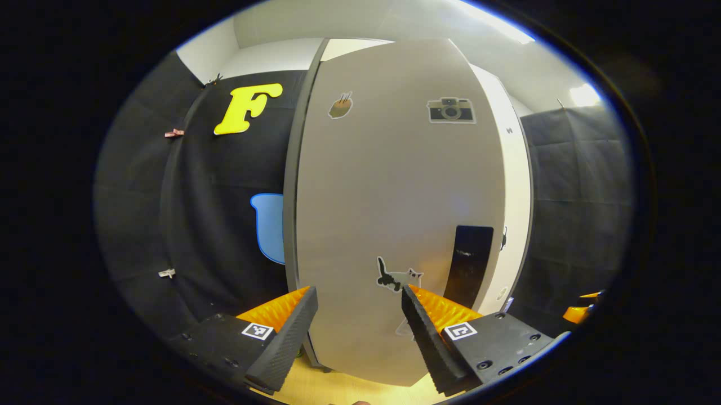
i need the depth for the point at (238, 243)
Answer in a sentence.

The point at (238, 243) sits about 0.572 meters away.

i need the depth for the point at (240, 249)
Answer in a sentence.

The point at (240, 249) sits about 0.573 meters away.

i need the depth for the point at (219, 227)
Answer in a sentence.

The point at (219, 227) sits about 0.549 meters away.

i need the depth for the point at (249, 131)
Answer in a sentence.

The point at (249, 131) sits about 0.581 meters away.

i need the depth for the point at (301, 75)
Answer in a sentence.

The point at (301, 75) sits about 0.631 meters away.

i need the depth for the point at (266, 81)
Answer in a sentence.

The point at (266, 81) sits about 0.584 meters away.

Need depth of the point at (240, 239) from the camera. Answer in a sentence.

I'd estimate 0.575 meters.

